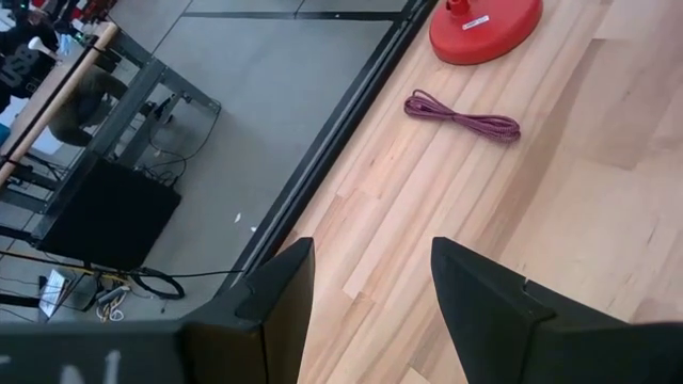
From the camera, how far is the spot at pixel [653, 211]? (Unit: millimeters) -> 299 mm
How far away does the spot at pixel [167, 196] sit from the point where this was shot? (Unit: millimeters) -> 2378 mm
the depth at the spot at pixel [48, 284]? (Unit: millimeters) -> 2669 mm
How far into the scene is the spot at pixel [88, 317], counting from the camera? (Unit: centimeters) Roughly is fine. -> 242 cm
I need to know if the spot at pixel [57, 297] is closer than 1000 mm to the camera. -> No
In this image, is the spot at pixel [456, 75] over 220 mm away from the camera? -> Yes
